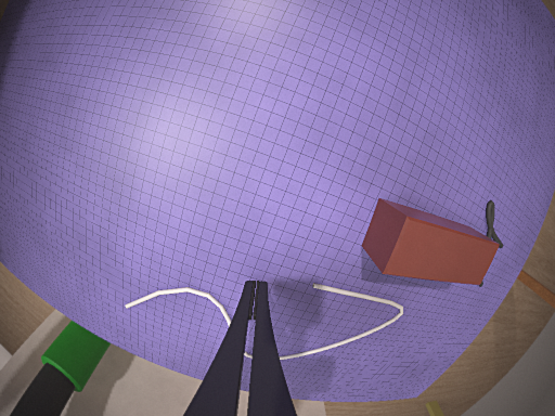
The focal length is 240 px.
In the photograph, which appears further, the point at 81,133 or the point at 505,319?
the point at 505,319

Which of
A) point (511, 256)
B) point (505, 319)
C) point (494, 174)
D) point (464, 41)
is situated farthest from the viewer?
point (505, 319)

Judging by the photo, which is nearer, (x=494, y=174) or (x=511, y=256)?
(x=494, y=174)

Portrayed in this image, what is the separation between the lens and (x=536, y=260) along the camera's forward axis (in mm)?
1139

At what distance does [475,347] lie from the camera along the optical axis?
1.385 m

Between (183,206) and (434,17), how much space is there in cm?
22.3

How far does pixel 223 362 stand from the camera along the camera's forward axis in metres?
0.090

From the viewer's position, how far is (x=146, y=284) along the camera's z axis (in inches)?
6.35

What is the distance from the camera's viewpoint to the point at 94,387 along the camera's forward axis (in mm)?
280

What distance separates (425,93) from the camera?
124 mm

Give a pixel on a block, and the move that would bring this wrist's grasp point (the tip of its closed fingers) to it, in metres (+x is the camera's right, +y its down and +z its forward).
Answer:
(426,246), offset (0.097, -0.030, -0.046)

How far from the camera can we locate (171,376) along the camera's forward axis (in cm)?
40.4

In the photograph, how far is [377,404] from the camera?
1527 mm

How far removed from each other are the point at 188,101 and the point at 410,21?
0.157 m

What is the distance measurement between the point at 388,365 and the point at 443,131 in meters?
0.235

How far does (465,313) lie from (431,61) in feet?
0.810

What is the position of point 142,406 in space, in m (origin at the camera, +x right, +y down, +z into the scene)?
(-0.268, 0.396, 0.301)

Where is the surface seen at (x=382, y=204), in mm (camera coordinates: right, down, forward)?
(64, -2, 137)
